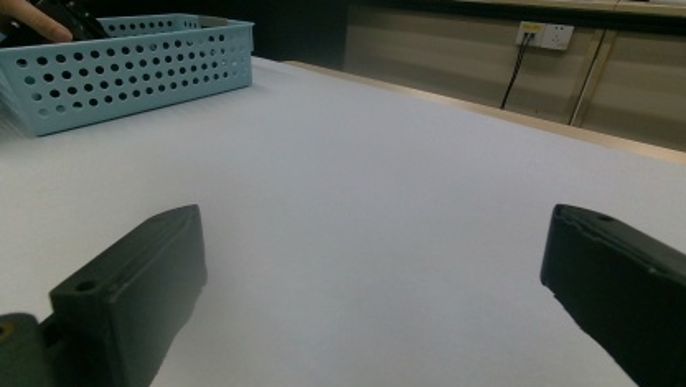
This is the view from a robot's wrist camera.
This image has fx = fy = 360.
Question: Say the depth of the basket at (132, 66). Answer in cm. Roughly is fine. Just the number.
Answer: 39

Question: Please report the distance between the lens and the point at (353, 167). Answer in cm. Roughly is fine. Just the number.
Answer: 32

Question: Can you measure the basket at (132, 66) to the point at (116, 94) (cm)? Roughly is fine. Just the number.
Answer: 4

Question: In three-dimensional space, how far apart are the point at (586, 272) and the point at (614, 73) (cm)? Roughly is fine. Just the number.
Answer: 149

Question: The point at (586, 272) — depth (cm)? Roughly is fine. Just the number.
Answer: 8

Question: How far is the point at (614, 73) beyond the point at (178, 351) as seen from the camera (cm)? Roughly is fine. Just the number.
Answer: 105

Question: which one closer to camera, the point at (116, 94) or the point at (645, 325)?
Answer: point at (645, 325)

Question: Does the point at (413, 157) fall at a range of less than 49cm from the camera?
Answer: yes

